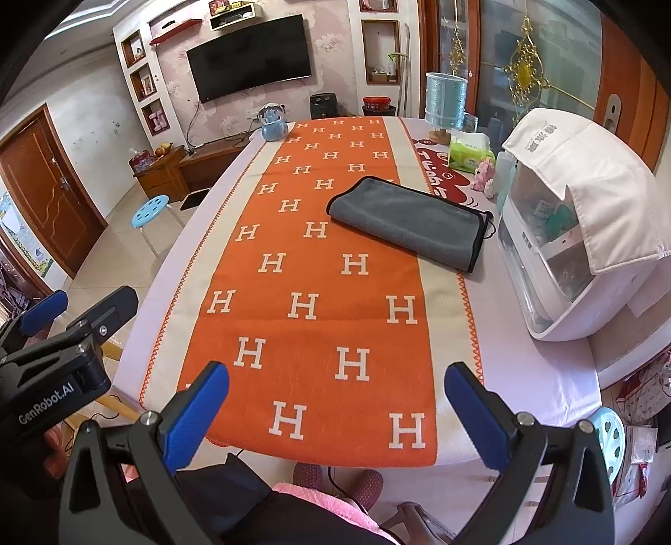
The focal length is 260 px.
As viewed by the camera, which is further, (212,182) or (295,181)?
(212,182)

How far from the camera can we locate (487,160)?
0.494 metres

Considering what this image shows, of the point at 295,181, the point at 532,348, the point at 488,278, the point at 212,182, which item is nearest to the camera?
the point at 532,348

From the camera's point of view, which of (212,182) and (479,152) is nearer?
(479,152)

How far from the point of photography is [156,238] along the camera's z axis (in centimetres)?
185.4

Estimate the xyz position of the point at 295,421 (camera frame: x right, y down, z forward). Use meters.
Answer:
(-0.051, 0.168, 0.289)

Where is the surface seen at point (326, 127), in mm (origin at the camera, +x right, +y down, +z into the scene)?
(-40, -630, 867)

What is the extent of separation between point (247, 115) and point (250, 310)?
7.879ft

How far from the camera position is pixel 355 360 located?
0.332 metres

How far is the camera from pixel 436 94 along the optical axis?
583 mm

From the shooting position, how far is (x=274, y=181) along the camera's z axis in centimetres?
63.8

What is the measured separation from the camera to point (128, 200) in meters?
2.557

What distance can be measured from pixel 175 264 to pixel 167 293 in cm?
8.2

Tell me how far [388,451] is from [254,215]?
1.729 ft

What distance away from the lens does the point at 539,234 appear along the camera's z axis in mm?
304

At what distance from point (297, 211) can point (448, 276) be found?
0.340m

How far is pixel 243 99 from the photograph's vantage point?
1801mm

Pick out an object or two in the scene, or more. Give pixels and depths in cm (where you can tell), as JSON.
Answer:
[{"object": "tissue pack", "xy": [470, 153], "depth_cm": 55.5}, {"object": "blue globe", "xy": [275, 126], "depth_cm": 80.2}, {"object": "white appliance", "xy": [558, 235]}, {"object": "blue cylinder", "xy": [445, 101], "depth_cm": 58.3}]
